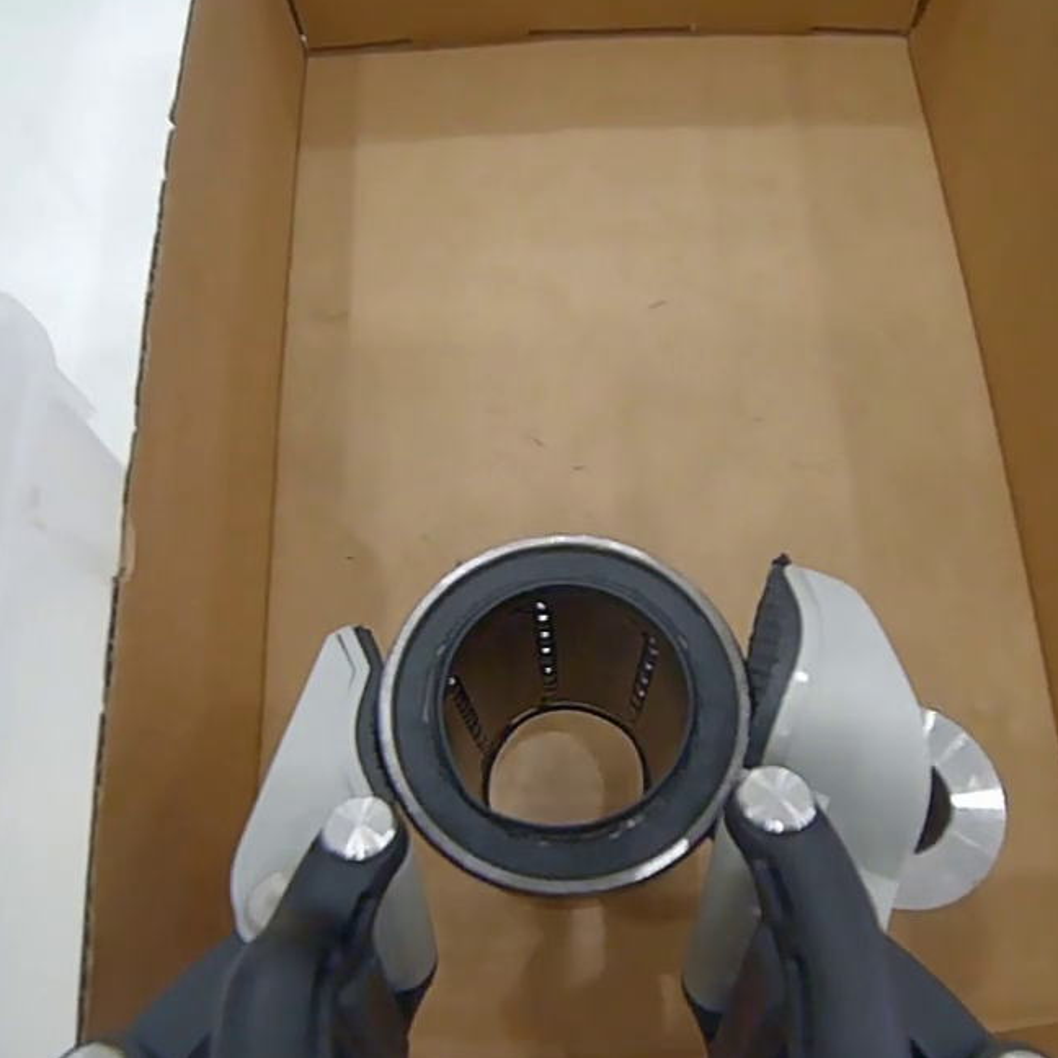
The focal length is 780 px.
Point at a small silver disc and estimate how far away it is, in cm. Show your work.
Location: (955, 813)
Edges: (943, 906), (970, 735)
Size in the image = sqrt((970 - 943)^2 + (906 - 735)^2) = 173 px
True size ≈ 3.2 cm
Distance = focal length * true size / size in the image = 780 * 3.2 / 173 = 14.4 cm
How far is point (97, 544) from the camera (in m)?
0.141
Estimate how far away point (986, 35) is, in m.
0.212
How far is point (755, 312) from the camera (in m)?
0.227
